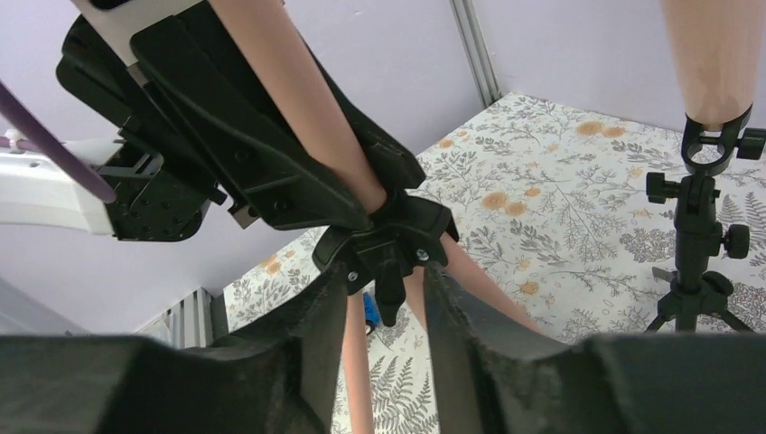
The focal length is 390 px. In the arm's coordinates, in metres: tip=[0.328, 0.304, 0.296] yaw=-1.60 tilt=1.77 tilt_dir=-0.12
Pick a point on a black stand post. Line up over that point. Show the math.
Black stand post: pixel (700, 287)
Where the gripper would land: (386, 272)
Offset right in the picture ≈ 0.168 m
Offset up in the picture ≈ 0.088 m (as if seen from straight overhead; perspective puts the point's pixel below the landing spot)
Picture right, in the arm's axes = (cos(yaw), sin(yaw)) = (cos(-1.60), sin(-1.60)) = (-0.029, -1.000)
Picture up, in the arm's axes = (-sin(yaw), cos(yaw)) = (1.000, -0.029)
Move = offset right × picture right + offset up × picture up = 0.168 × (-0.029, -1.000) + 0.088 × (1.000, -0.029) = (0.083, -0.171) m
Goal = tip + move = (0.328, 0.304) + (0.083, -0.171) = (0.411, 0.133) m
Length of the move = √(0.083² + (-0.171)²) = 0.190 m
Lined up to begin with (within 0.02 m)? 0.190 ≥ 0.02, so no
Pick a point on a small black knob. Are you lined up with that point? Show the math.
Small black knob: pixel (738, 234)
Where the gripper would land: (386, 272)
Offset right in the picture ≈ 0.183 m
Offset up in the picture ≈ 0.080 m
Picture right, in the arm's axes = (cos(yaw), sin(yaw)) = (cos(-1.60), sin(-1.60)) = (-0.029, -1.000)
Picture up, in the arm's axes = (-sin(yaw), cos(yaw)) = (1.000, -0.029)
Move = offset right × picture right + offset up × picture up = 0.183 × (-0.029, -1.000) + 0.080 × (1.000, -0.029) = (0.075, -0.185) m
Goal = tip + move = (0.328, 0.304) + (0.075, -0.185) = (0.403, 0.119) m
Length of the move = √(0.075² + (-0.185)²) = 0.200 m
Lined up (within 0.02 m)? 0.200 ≥ 0.02, so no
